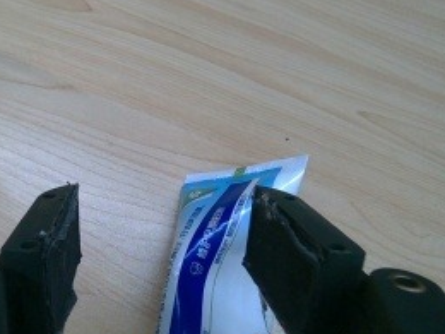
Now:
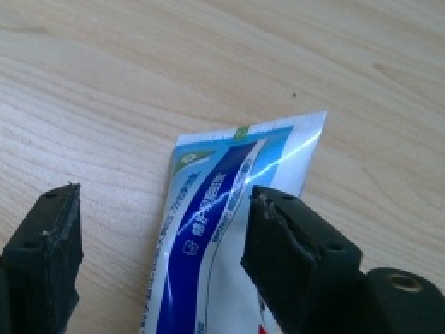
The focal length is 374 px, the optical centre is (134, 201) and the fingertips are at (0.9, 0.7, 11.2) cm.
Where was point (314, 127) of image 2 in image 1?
[298, 168]
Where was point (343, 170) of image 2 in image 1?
[332, 204]
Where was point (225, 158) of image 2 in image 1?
[225, 194]
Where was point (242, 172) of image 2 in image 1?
[238, 205]
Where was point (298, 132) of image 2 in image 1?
[285, 173]
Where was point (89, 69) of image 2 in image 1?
[109, 119]
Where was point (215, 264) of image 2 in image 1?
[218, 282]
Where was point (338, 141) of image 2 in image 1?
[326, 178]
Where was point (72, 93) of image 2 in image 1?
[95, 139]
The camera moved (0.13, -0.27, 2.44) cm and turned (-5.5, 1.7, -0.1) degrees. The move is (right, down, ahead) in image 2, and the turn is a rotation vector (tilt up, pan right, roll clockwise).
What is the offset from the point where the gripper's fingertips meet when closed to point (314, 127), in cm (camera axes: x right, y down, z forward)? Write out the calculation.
Match in image 1: (298, 168)
Lens distortion: small
Corrected for the turn = (298, 168) rotated by (5.5, -1.7, 0.1) degrees = (287, 132)
Parallax in x = 287 - 314 = -27 px
Pixels from centre = 287 - 134 = 153 px
Depth = (focal length * move right - pixels from centre * move ahead) / parallax = (374 * 0.13 - 153 * 2.44) / (-27) = (48.62 - 373.32) / (-27) = -324.7 / (-27) = 12.0 cm
Right of the camera = (x - centre x) * depth / focal length = (314 - 134) * 12.0 / 374 = 5.8 cm
Down from the camera = (y - centre y) * depth / focal length = (127 - 201) * 12.0 / 374 = -2.4 cm
From the fingertips = (right, down, depth) - fingertips = (5.8, -2.4, 12.0) - (0.9, 0.7, 11.2) = (4.9, -3.1, 0.8) cm
Between the fingers? no
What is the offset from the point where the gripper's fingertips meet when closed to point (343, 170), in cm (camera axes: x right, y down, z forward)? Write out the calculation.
Match in image 1: (332, 204)
Lens distortion: small
Corrected for the turn = (332, 204) rotated by (5.5, -1.7, 0.1) degrees = (319, 169)
Parallax in x = 319 - 343 = -24 px
Pixels from centre = 319 - 134 = 185 px
Depth = (focal length * move right - pixels from centre * move ahead) / parallax = (374 * 0.13 - 185 * 2.44) / (-24) = (48.62 - 451.4) / (-24) = -402.78 / (-24) = 16.8 cm
Right of the camera = (x - centre x) * depth / focal length = (343 - 134) * 16.8 / 374 = 9.4 cm
Down from the camera = (y - centre y) * depth / focal length = (170 - 201) * 16.8 / 374 = -1.4 cm
From the fingertips = (right, down, depth) - fingertips = (9.4, -1.4, 16.8) - (0.9, 0.7, 11.2) = (8.5, -2.1, 5.6) cm
Between the fingers? no
